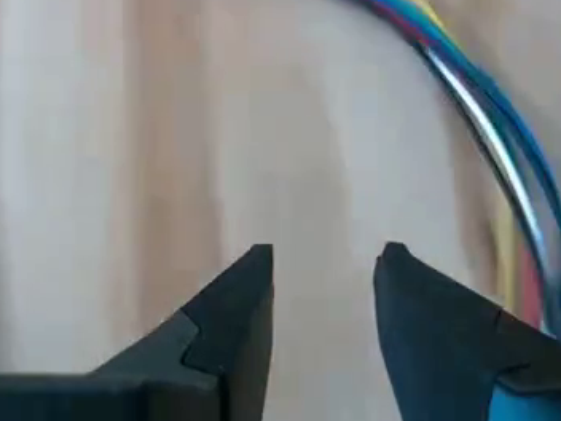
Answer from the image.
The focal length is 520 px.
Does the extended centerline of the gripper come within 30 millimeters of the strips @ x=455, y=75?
no

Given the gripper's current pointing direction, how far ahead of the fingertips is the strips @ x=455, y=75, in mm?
85

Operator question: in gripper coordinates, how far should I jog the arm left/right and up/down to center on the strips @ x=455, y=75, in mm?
right 51 and up 27

